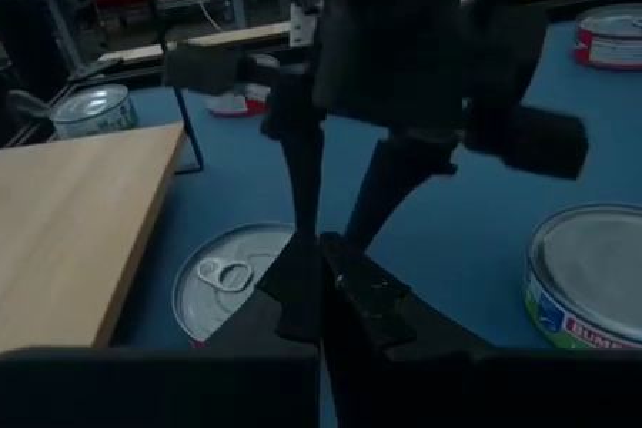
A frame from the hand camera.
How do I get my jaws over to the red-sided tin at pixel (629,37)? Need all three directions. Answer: 29 centimeters to the right, 3 centimeters up, 31 centimeters forward
